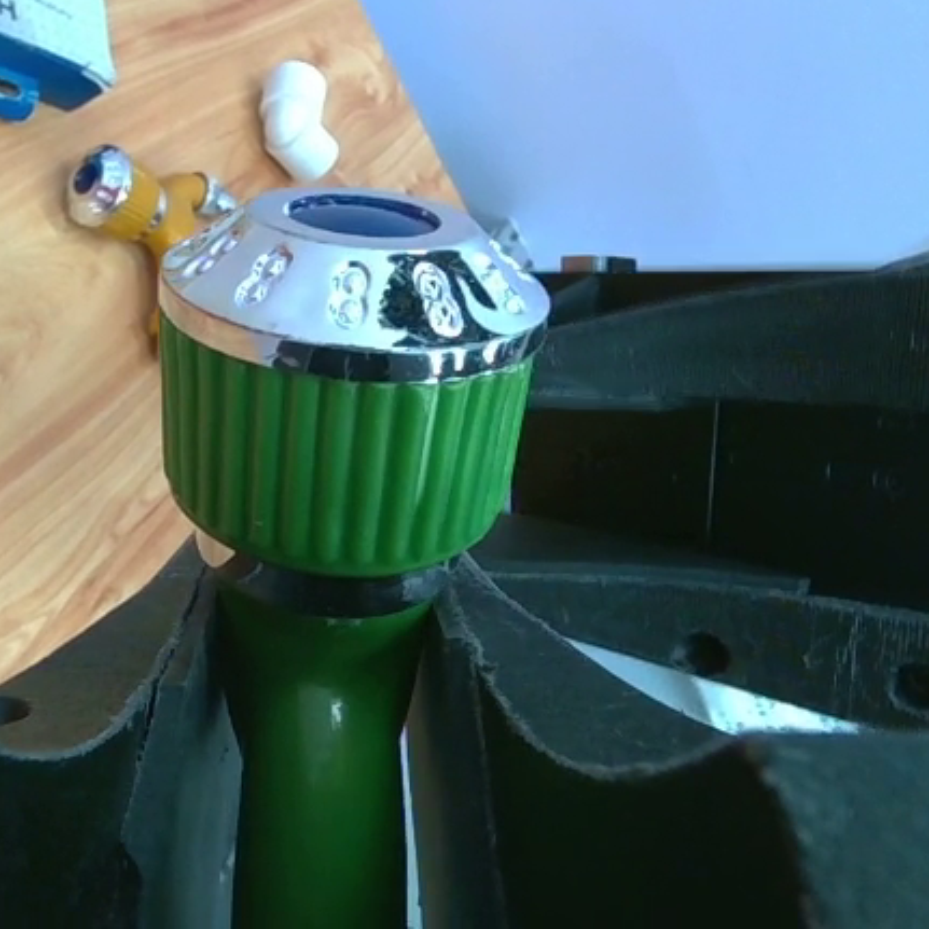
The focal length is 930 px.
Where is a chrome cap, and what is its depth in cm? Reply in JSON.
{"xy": [350, 283], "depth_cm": 8.1}
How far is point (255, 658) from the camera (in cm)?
10.0
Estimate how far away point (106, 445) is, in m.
0.42
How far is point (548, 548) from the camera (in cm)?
16.8
